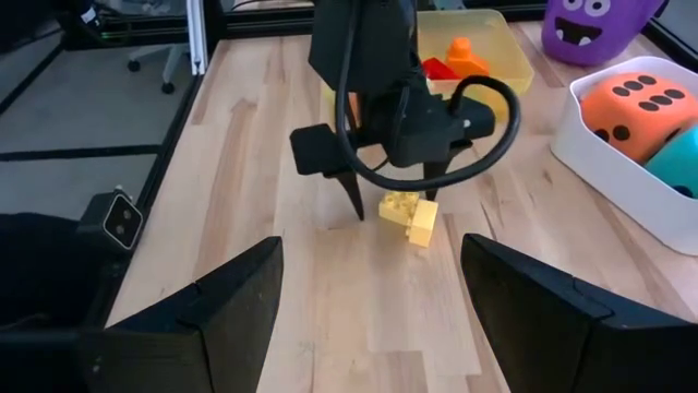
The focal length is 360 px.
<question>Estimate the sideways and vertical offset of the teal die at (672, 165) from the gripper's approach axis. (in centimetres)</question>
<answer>right by 28.4 centimetres and down by 3.2 centimetres</answer>
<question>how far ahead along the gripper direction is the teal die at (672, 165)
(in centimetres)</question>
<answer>21.2 centimetres</answer>
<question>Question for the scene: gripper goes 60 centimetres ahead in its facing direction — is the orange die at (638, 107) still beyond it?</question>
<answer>no</answer>
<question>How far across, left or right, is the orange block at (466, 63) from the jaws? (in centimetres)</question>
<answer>right by 14.7 centimetres</answer>
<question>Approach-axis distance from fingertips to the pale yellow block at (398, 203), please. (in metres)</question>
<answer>0.236 metres</answer>
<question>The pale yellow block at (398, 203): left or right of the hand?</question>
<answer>right</answer>
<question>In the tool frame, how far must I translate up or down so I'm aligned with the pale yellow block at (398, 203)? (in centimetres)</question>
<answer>down by 7.9 centimetres</answer>
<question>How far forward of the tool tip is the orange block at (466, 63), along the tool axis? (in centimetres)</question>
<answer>40.7 centimetres</answer>
